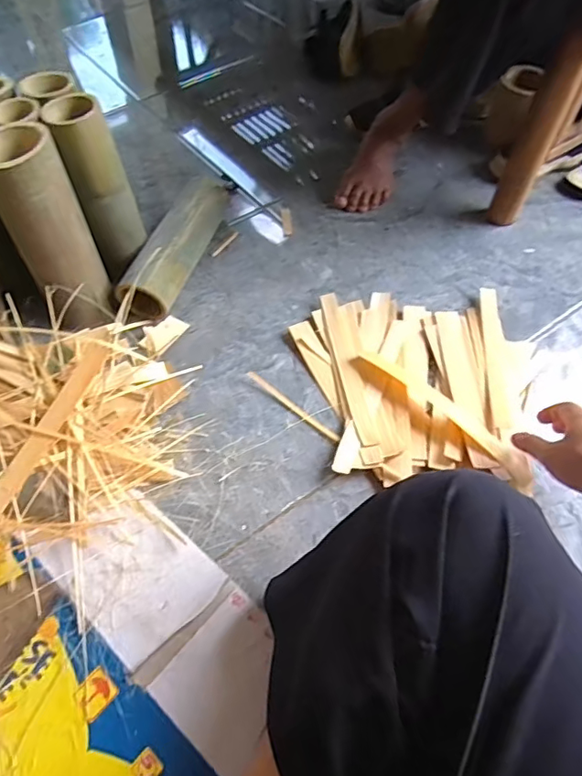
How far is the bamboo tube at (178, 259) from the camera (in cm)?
86.8
